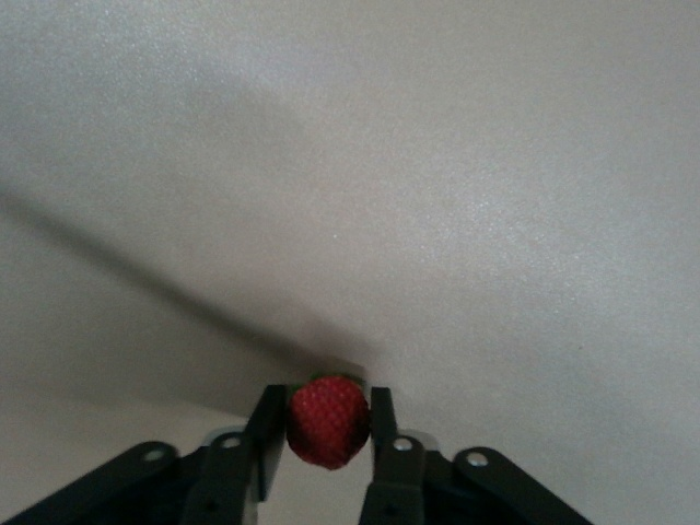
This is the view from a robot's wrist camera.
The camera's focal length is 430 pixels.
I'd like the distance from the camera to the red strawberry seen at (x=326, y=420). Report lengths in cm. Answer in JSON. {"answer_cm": 14.0}
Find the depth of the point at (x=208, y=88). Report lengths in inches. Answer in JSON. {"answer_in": 5.3}
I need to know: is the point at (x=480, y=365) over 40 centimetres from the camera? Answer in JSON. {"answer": false}
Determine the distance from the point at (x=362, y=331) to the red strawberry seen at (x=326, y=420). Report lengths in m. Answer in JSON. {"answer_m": 0.035}
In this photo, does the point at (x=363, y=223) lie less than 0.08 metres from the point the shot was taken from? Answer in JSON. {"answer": false}
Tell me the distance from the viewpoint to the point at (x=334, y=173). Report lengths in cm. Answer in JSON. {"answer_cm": 14.5}
